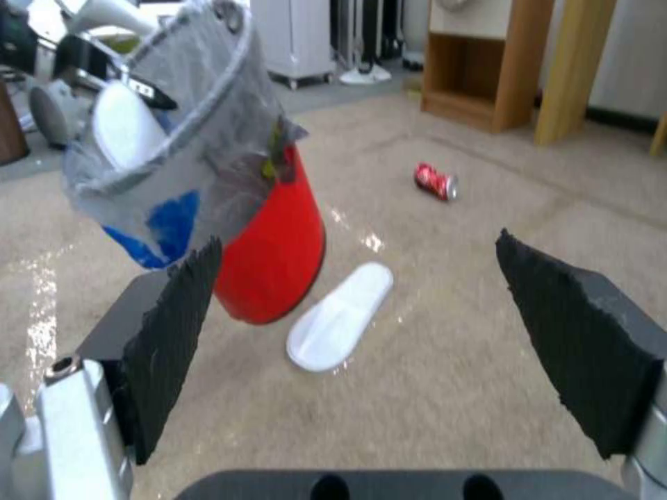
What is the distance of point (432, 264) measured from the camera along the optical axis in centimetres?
75.3

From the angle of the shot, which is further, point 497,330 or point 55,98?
point 55,98

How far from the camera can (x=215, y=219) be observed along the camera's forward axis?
344 millimetres

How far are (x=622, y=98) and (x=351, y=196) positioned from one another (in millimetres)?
1300

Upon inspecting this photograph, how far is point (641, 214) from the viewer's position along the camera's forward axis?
0.898 meters

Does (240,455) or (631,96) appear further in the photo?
(631,96)

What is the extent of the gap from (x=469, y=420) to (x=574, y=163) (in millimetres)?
1012

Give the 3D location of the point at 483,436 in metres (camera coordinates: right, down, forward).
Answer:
(0.205, 0.193, 0.464)

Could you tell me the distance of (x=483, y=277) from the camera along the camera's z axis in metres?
0.717

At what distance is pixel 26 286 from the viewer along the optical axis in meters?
0.708

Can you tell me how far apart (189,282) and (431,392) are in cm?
48.3

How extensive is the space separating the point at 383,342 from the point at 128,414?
0.541 meters

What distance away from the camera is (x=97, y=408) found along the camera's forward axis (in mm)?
65

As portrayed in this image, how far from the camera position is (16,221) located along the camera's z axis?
91.8 centimetres

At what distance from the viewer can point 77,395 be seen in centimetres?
6.5

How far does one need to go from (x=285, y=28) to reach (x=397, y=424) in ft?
6.426

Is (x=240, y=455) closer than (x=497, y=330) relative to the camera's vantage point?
Yes

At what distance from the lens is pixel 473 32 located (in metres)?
1.371

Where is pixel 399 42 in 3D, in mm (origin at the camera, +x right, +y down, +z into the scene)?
(517, -1250, 2704)

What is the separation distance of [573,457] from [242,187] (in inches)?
19.22

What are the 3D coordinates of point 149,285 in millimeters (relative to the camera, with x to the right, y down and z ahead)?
(-51, 7, 93)

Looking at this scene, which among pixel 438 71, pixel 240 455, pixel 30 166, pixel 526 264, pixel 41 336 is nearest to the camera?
pixel 526 264

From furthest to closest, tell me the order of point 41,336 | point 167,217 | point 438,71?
point 438,71, point 41,336, point 167,217
